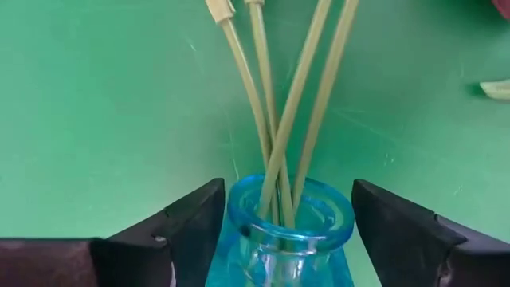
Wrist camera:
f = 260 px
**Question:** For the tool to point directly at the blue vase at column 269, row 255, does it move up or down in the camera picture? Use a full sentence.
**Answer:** The gripper, to aim squarely at the blue vase, must move in the image down.

